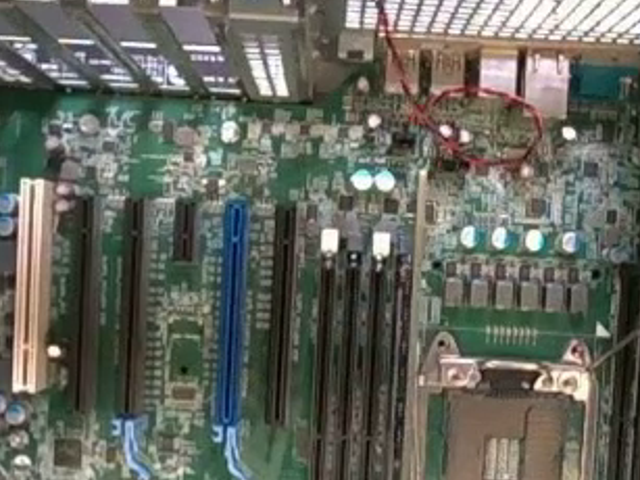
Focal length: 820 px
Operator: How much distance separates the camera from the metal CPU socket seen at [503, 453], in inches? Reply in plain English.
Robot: Relative to the camera, the metal CPU socket seen at [503, 453] sits at a depth of 13.1in.
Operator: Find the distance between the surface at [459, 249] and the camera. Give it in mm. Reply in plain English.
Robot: From where the picture was taken, the surface at [459, 249] is about 338mm away.
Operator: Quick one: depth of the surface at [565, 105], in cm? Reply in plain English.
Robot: In this image, the depth of the surface at [565, 105] is roughly 31.1cm.
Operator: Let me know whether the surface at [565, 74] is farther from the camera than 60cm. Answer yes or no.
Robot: no
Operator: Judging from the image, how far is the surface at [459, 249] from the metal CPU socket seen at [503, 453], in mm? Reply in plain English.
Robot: Between the surface at [459, 249] and the metal CPU socket seen at [503, 453], the distance is 87mm.
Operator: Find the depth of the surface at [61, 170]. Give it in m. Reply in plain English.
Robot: From the viewpoint of this photo, the surface at [61, 170] is 0.338m away.
